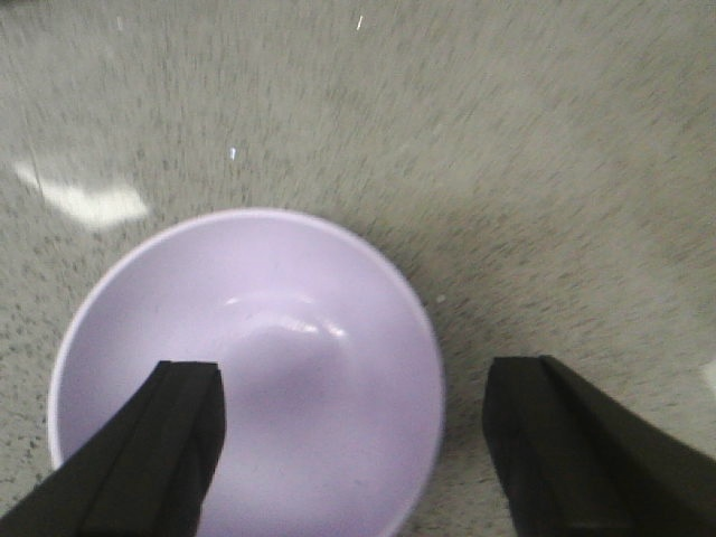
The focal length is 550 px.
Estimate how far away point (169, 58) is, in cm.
31.1
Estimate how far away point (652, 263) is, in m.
0.298
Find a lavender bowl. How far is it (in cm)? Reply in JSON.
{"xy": [317, 332], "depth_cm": 25.1}
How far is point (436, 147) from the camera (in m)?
0.310
